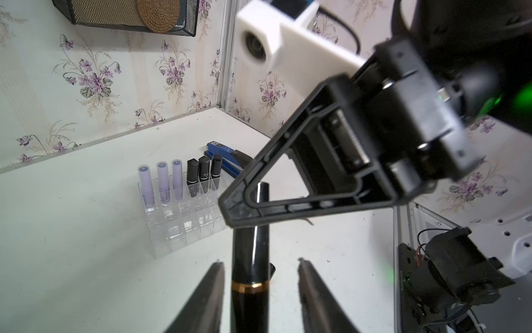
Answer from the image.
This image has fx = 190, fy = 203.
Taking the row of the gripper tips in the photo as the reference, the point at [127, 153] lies above it.
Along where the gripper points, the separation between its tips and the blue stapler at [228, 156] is 0.374 m.
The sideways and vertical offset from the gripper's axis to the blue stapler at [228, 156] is 0.088 m to the left and 0.113 m down.
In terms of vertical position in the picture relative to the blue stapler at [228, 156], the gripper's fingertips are further down.
